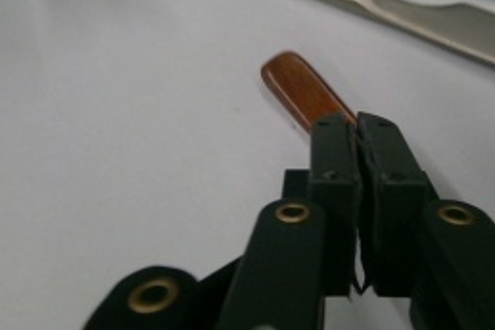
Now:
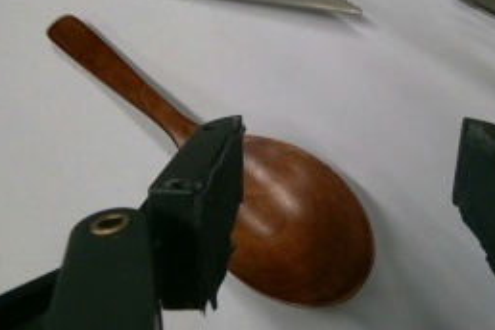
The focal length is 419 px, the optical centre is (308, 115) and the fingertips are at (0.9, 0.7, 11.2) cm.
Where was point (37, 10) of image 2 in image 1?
[236, 26]
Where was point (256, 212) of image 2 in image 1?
out of view
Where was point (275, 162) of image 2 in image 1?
out of view
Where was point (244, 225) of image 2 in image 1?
out of view
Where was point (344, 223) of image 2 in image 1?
out of view
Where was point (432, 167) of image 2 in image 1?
out of view
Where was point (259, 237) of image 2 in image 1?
out of view
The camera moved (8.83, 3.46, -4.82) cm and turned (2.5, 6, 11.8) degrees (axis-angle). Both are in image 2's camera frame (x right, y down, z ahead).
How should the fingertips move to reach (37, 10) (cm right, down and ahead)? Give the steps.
Match in image 1: (236, 26)
Lens distortion: small
Without the rotation = (236, 26) rotated by (-2.5, -6, -11.8) degrees = (176, 64)
Parallax in x = 176 - 37 = 139 px
Pixels from centre = 176 - 308 = -132 px
Depth = (focal length · move right - pixels from centre · move ahead) / parallax = (419 · 8.83 - (-132) · (-4.82)) / 139 = (3699.77 - 636.24) / 139 = 3063.53 / 139 = 22.0 cm
Right of the camera ≈ -14.4 cm
Down from the camera ≈ -5.6 cm
Offset = (right, down, depth) - fingertips = (-14.4, -5.6, 22.0) - (0.9, 0.7, 11.2) = (-15.3, -6.3, 10.8) cm
Between the fingers? no
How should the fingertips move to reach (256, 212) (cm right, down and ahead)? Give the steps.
Match in image 1: out of view, so can't triangulate
Estimated depth ≈ 10.0 cm
Right of the camera = (x - centre x) · depth / focal length = (256 - 308) · 10.0 / 419 = -1.2 cm
Down from the camera = (y - centre y) · depth / focal length = (212 - 115) · 10.0 / 419 = 2.3 cm
Offset = (right, down, depth) - fingertips = (-1.2, 2.3, 10.0) - (0.9, 0.7, 11.2) = (-2.1, 1.6, -1.2) cm
Between the fingers? maybe
